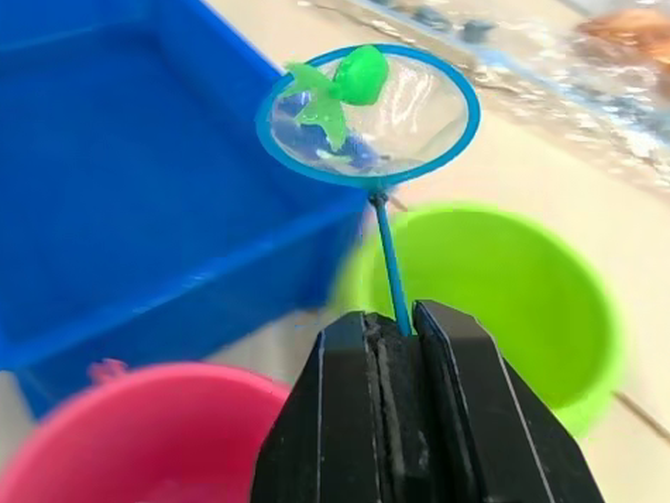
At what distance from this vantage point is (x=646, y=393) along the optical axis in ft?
0.97

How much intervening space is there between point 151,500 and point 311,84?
0.17m

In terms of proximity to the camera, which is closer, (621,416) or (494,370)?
(494,370)

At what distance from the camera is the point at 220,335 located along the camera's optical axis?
26.6 centimetres

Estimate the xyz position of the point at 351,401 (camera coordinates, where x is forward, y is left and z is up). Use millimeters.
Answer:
(64, -2, -18)

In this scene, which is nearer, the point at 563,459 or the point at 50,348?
the point at 563,459

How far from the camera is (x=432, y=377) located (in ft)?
0.23

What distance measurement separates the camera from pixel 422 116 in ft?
0.61

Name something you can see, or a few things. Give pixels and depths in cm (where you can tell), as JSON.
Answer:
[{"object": "net", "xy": [368, 112]}, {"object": "green fish", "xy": [342, 86], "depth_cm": 19.5}]

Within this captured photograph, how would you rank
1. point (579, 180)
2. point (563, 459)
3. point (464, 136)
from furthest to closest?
point (579, 180) → point (464, 136) → point (563, 459)

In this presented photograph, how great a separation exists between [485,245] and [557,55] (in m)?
0.35

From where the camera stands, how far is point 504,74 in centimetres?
47.4

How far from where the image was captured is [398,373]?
0.07 metres

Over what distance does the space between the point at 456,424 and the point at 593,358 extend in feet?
0.57

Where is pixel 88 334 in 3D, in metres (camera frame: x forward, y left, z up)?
(0.199, 0.088, -0.029)

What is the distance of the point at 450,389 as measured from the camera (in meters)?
0.07

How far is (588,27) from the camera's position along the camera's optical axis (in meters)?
0.54

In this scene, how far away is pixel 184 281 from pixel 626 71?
47.5 centimetres
